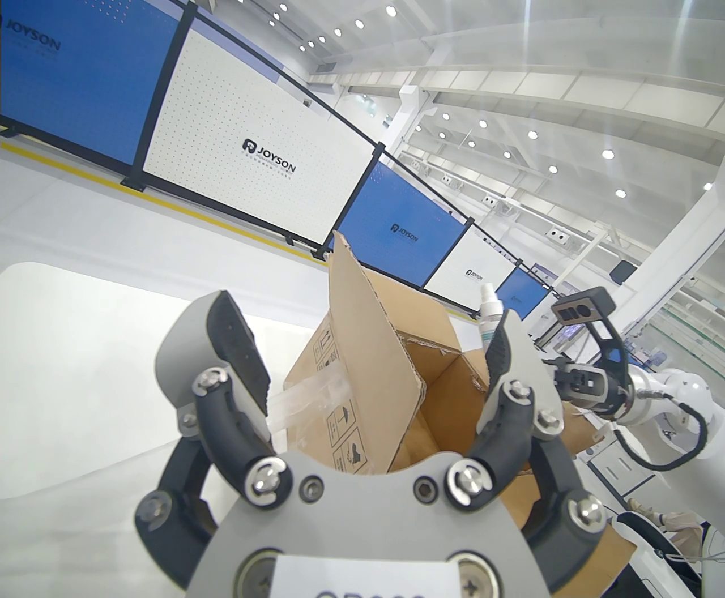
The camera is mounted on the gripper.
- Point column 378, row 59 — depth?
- I'd estimate 8.66 metres.
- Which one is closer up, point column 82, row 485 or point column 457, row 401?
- That would be point column 82, row 485.
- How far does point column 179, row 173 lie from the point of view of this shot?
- About 1.84 metres from the camera.
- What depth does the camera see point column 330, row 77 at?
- Point column 330, row 77 sits about 8.57 metres away.
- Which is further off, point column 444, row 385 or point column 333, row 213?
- Point column 333, row 213 is further.
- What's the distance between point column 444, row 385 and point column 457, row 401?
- That's roughly 0.04 metres.
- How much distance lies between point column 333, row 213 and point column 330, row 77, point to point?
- Approximately 9.01 metres.
